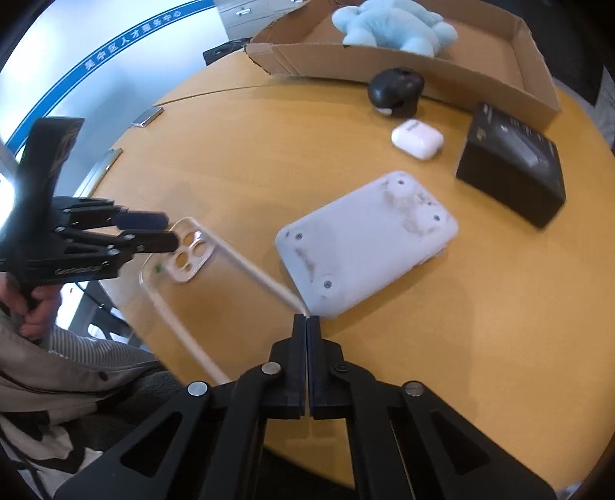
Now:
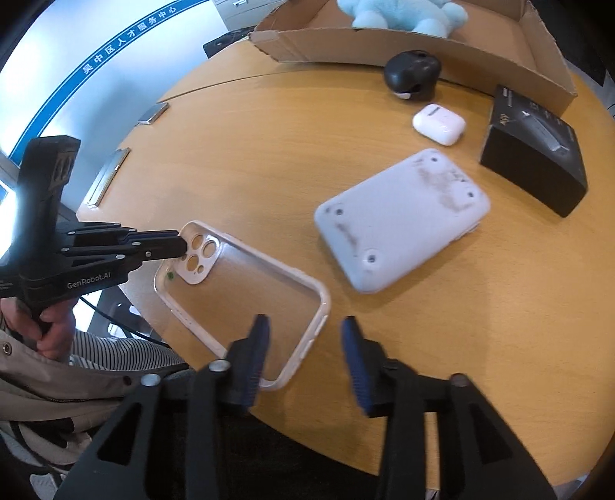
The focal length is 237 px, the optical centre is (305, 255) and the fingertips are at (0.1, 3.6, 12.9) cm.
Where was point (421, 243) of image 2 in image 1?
[381, 268]
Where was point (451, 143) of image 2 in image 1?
[427, 158]
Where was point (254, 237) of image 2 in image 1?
[237, 244]
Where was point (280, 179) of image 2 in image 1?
[263, 189]
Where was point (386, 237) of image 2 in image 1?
[345, 262]
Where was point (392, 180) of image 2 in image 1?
[356, 203]
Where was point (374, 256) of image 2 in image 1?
[331, 282]
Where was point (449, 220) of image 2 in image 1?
[412, 245]
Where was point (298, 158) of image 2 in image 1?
[281, 170]
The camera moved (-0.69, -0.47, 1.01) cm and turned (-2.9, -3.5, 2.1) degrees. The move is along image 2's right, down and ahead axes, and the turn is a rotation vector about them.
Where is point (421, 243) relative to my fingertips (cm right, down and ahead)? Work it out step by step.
Match in image 1: (381, 268)
Lens distortion: too large to triangulate
Depth by eye: about 11.5 cm
Right of the camera: about 6.2 cm
Down from the camera: about -0.6 cm
From the fingertips = (right, down, depth) - fingertips = (6.2, -0.6, 11.5) - (0.1, 3.6, 12.9) = (6.1, -4.2, -1.4) cm
Between the fingers? no
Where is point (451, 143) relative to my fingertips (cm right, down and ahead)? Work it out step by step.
Match in image 1: (427, 158)
Lens distortion: too large to triangulate
Depth by eye: about 15.6 cm
Right of the camera: about 12.3 cm
Down from the camera: about -9.4 cm
From the fingertips = (right, down, depth) - fingertips = (12.3, -9.4, 15.6) - (0.1, 3.6, 12.9) = (12.2, -13.0, 2.7) cm
Between the fingers? no
